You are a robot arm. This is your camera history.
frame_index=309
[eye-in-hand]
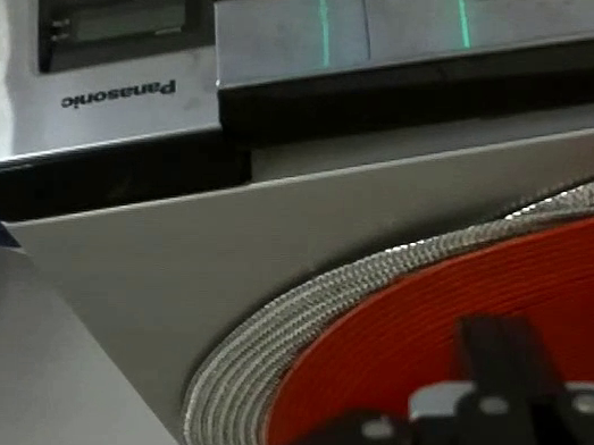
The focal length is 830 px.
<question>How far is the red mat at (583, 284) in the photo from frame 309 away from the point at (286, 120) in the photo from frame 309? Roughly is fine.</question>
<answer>As the crow flies, the red mat at (583, 284) in the photo from frame 309 to the point at (286, 120) in the photo from frame 309 is 6 inches.</answer>
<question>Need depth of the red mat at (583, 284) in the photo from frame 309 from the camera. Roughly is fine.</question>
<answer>The red mat at (583, 284) in the photo from frame 309 sits 13 inches from the camera.</answer>
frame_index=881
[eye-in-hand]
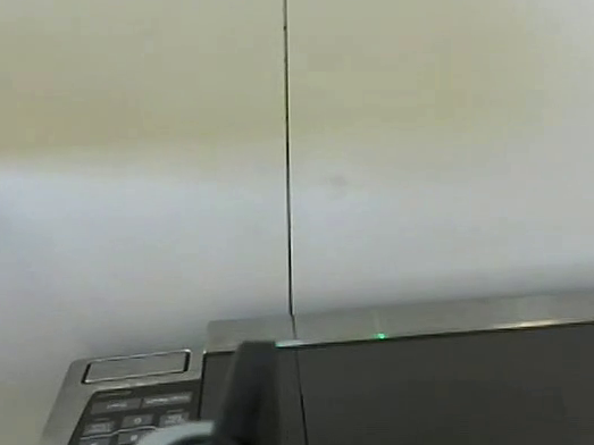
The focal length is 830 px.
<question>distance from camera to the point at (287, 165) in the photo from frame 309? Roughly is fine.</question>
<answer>The distance from the camera to the point at (287, 165) in the photo from frame 309 is 12 inches.</answer>
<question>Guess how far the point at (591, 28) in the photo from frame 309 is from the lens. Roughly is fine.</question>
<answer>The camera sees the point at (591, 28) in the photo from frame 309 at a depth of 10 inches.</answer>
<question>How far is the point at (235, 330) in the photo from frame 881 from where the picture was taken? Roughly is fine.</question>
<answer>From the look of it, the point at (235, 330) in the photo from frame 881 is 22 inches from the camera.</answer>
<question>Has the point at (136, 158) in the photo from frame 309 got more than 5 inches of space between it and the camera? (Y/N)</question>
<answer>Y.</answer>
